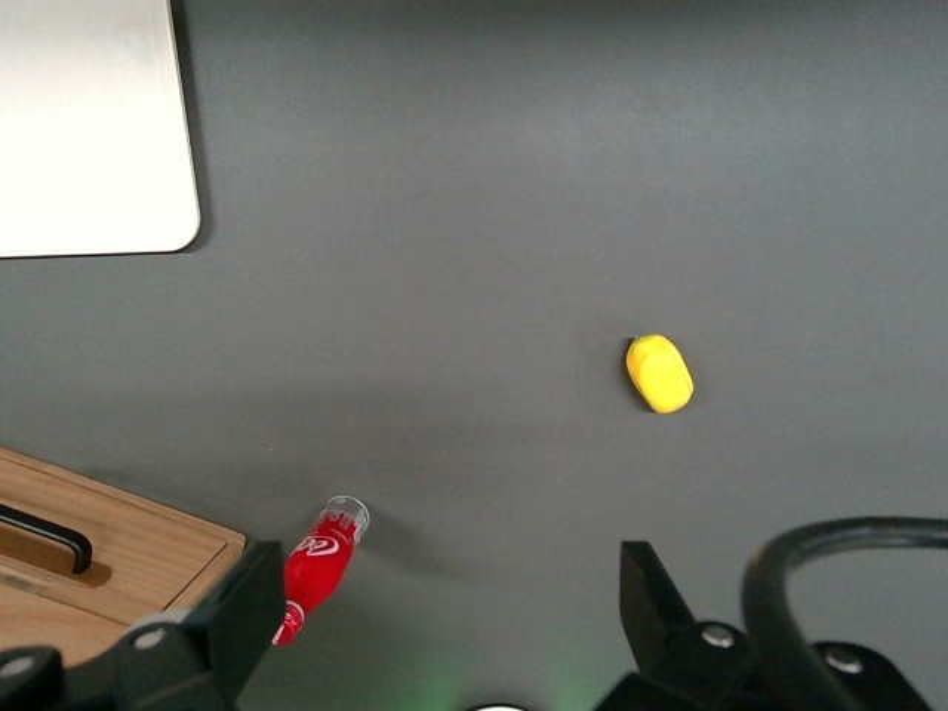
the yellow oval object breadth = 50 millimetres
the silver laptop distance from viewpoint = 559 millimetres
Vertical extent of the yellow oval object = 43 millimetres
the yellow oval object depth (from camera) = 539 millimetres
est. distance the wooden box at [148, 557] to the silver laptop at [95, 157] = 399 millimetres
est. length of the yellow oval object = 77 millimetres
